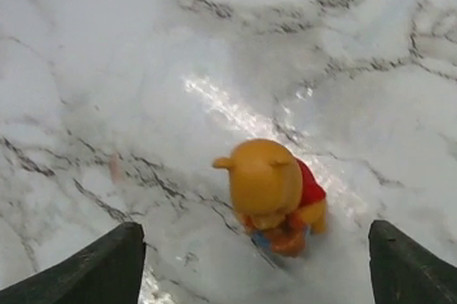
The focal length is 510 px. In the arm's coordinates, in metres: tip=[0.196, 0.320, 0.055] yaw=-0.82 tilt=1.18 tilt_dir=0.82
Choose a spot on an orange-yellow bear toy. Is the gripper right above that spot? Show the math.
Orange-yellow bear toy: at (278, 201)
Spot straight below the gripper: (265, 245)
Offset right in the image: about 0.007 m
Offset up in the image: about 0.009 m
Image right, in the arm's axes = (cos(yaw), sin(yaw)) = (cos(-0.82), sin(-0.82)) = (0.682, -0.731)
Image up, in the arm's axes = (-sin(yaw), cos(yaw)) = (0.731, 0.682)
Move = offset right * image right + offset up * image up = 0.007 * (0.682, -0.731) + 0.009 * (0.731, 0.682) = (0.011, 0.001) m
Target = tip + move = (0.196, 0.320) + (0.011, 0.001) = (0.207, 0.321) m
Length of the move = sqrt(0.011^2 + 0.001^2) = 0.011 m
Lined up (within 0.02 m)? 0.011 < 0.02, so yes
